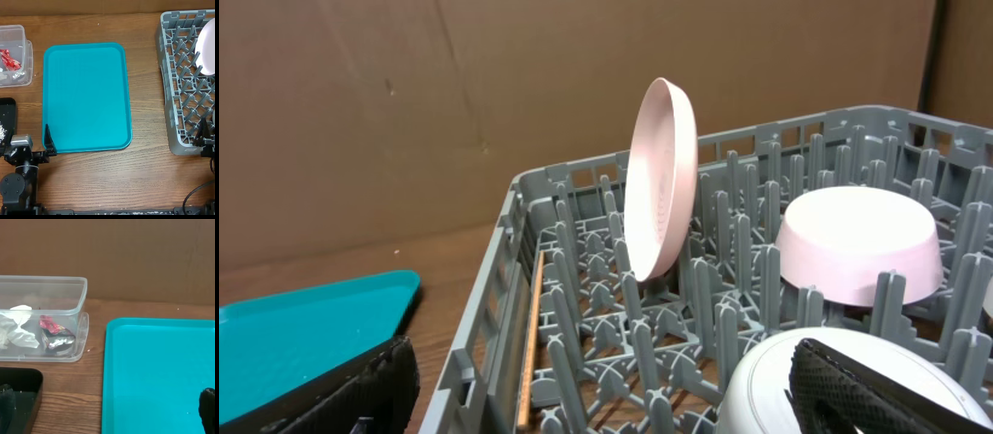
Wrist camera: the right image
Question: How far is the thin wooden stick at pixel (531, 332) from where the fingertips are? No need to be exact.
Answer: 271 mm

